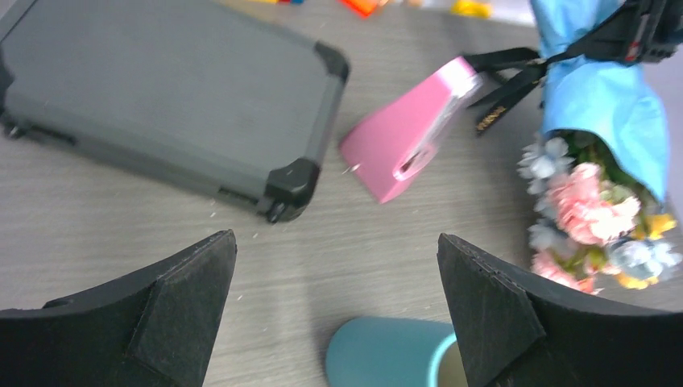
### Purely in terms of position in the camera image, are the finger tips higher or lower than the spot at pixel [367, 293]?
Higher.

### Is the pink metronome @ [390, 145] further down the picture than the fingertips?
Nope.

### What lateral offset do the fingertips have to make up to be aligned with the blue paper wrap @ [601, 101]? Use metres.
Right 0.316m.

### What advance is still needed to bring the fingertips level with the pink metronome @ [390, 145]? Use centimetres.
22.9cm.

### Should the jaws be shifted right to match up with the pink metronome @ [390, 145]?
Yep.

